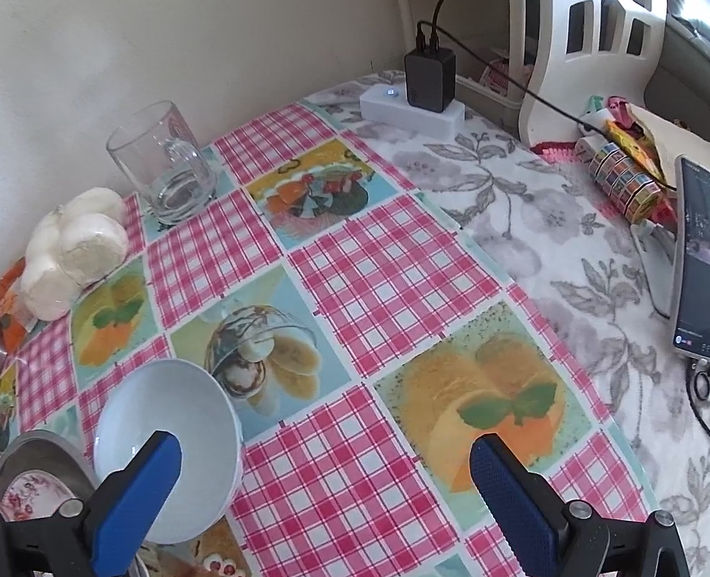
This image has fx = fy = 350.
In camera coordinates, the surface at 306,490 has a depth of 0.192 m.
When the surface at 471,341 and the surface at 322,161 are compared by distance to the camera, the closer is the surface at 471,341.
The z-distance from the camera to the surface at 439,87 is 0.302 m.
Looking at the surface at 119,149 and the surface at 573,137, the camera sits closer to the surface at 119,149.
The surface at 147,167 lies at roughly 0.275 m from the camera.
The direct distance between the surface at 322,161 and the surface at 471,341 works out to 0.234 m.
